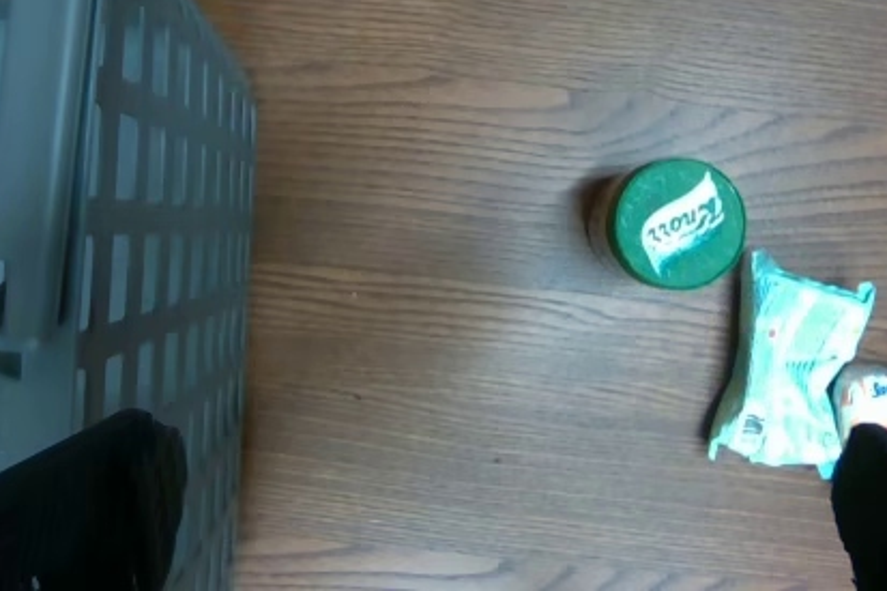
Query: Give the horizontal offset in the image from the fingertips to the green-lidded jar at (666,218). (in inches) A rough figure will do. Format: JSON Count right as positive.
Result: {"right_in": 3}
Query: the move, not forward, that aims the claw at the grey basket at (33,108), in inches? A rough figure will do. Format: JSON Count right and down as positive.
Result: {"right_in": -4, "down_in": -1}
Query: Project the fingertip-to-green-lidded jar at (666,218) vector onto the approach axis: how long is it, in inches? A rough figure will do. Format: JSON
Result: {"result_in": 9}
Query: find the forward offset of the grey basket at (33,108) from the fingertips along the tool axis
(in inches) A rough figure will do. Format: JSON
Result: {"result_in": 3}
